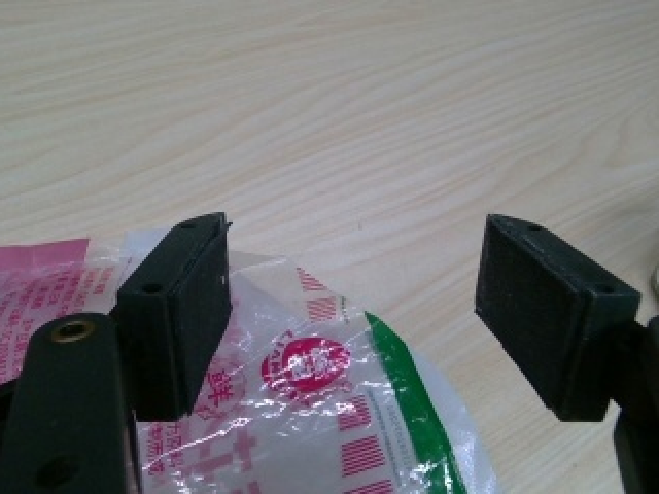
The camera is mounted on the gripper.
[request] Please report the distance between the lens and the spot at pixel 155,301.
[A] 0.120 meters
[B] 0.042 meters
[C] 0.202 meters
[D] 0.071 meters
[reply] [D] 0.071 meters
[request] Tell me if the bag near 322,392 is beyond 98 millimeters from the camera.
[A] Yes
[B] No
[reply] [A] Yes
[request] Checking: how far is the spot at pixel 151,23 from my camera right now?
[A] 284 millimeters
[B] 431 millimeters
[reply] [A] 284 millimeters
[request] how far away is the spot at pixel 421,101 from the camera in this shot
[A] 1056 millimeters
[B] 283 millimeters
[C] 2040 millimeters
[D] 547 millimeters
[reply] [B] 283 millimeters
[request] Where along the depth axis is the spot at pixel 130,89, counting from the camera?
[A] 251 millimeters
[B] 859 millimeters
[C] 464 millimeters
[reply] [A] 251 millimeters
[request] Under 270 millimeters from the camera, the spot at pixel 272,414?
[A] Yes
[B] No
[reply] [A] Yes
